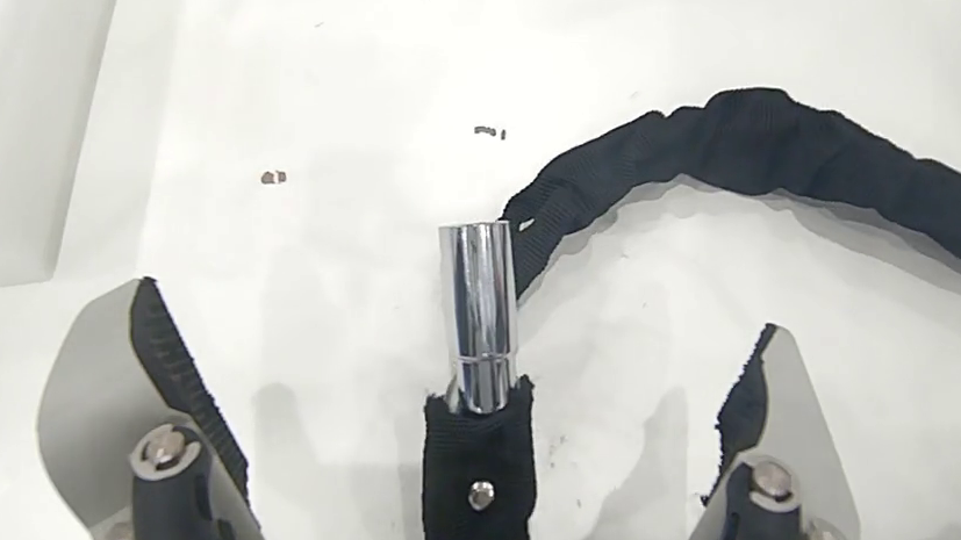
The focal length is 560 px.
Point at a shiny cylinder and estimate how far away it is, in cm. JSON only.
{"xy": [475, 250], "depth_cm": 12.2}
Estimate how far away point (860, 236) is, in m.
0.181
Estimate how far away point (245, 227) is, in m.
0.194
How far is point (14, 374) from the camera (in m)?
0.177
